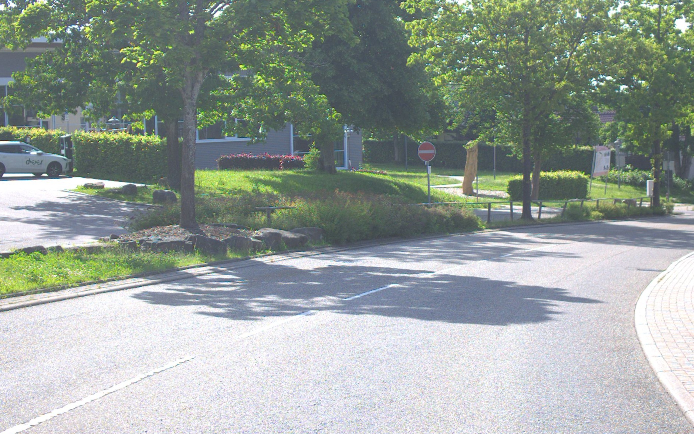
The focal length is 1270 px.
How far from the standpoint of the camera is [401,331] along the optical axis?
14097mm

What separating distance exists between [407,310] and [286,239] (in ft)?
35.7

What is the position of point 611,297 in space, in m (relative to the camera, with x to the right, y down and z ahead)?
(3.98, 1.20, 19.06)

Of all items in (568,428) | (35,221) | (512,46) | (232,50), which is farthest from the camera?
(512,46)

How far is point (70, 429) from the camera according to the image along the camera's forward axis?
26.9ft

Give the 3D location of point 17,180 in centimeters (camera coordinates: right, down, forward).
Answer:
(-1367, -150, 5251)

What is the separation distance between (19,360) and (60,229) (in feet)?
71.0

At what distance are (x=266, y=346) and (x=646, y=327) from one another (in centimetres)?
498

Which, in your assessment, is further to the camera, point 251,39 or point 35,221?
point 35,221

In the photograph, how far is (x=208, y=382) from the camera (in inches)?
404

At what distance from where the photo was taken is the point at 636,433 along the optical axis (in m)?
8.24

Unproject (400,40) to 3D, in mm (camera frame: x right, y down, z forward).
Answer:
(2482, -8027, 58199)

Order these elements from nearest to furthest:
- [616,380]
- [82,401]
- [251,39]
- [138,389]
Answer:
[82,401]
[138,389]
[616,380]
[251,39]

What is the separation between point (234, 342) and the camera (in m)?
12.9

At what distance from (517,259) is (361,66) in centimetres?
3057

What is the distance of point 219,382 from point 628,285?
40.6 feet

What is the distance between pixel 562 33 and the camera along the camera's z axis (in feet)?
135

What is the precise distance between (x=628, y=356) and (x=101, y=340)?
5293 millimetres

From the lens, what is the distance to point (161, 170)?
5251 cm

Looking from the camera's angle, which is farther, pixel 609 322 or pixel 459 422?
pixel 609 322

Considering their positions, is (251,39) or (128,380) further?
(251,39)

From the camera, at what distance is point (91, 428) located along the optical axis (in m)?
8.26

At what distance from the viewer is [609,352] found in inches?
491
